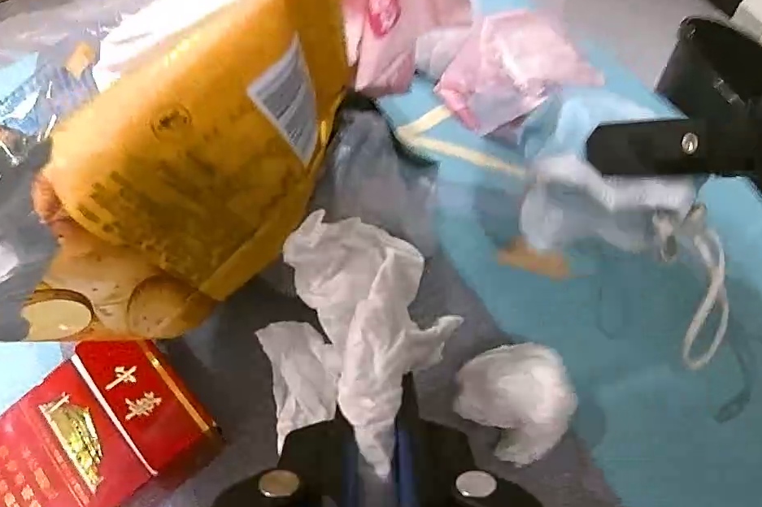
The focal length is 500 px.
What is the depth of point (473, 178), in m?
0.248
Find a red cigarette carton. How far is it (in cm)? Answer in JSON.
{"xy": [93, 440], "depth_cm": 13.9}
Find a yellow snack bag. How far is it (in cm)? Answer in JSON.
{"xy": [198, 164], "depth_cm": 11.0}
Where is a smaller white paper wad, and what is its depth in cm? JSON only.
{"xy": [515, 392], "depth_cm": 15.5}
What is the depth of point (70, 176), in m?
0.097
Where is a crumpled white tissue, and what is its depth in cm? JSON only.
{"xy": [369, 310], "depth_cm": 12.4}
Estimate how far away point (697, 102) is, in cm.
29.1
